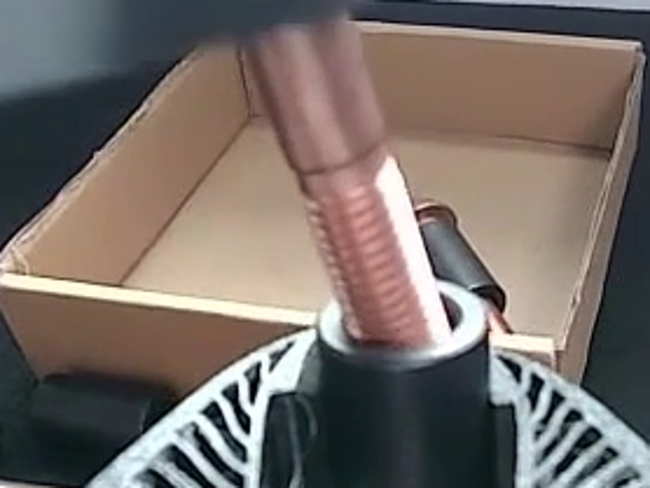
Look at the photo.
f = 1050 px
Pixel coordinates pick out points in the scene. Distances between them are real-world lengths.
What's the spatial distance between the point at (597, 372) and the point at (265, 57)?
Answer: 21.4 centimetres
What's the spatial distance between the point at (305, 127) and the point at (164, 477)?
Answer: 3.6 centimetres
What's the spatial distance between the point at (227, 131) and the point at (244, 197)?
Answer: 3.6 centimetres
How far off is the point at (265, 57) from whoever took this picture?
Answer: 9.8 centimetres
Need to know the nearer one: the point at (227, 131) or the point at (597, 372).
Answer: the point at (597, 372)
